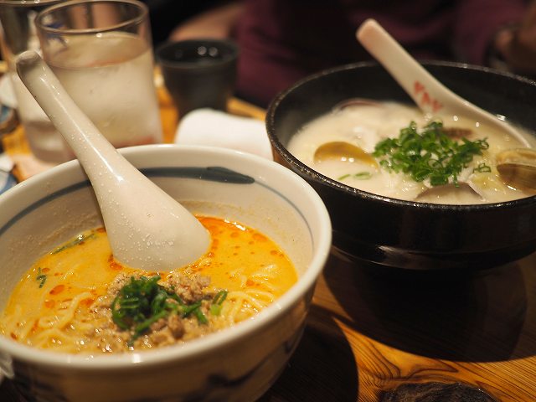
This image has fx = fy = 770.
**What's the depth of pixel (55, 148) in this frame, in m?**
~0.577 metres

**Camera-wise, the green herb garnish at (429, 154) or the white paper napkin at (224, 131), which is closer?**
The green herb garnish

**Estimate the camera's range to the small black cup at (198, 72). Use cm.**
~61.3 centimetres

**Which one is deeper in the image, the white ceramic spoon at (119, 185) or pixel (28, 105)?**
Pixel (28, 105)

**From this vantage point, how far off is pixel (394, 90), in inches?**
~22.2 inches

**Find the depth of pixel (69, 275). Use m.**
~0.421 metres

